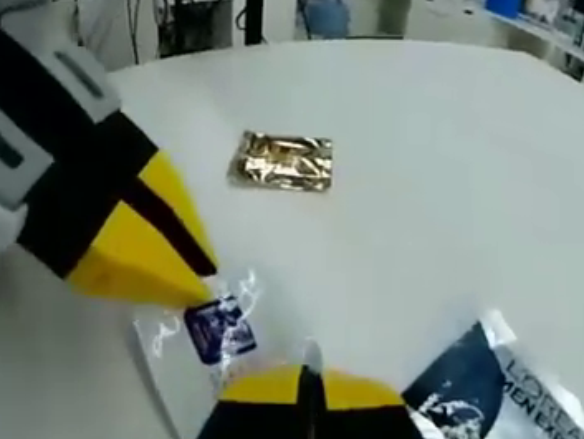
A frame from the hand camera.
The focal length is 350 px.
Given the spot at column 435, row 436 and the spot at column 222, row 232, return the one closer to the camera.
=> the spot at column 435, row 436
For the spot at column 186, row 355 and the spot at column 295, row 424, how much farther from the camera is the first?
=> 5.4 cm
I need to know: is the spot at column 199, row 141 over 11 cm from the camera?
=> yes
Which is the more faraway one, the spot at column 197, row 191 or the spot at column 90, row 371?
=> the spot at column 197, row 191
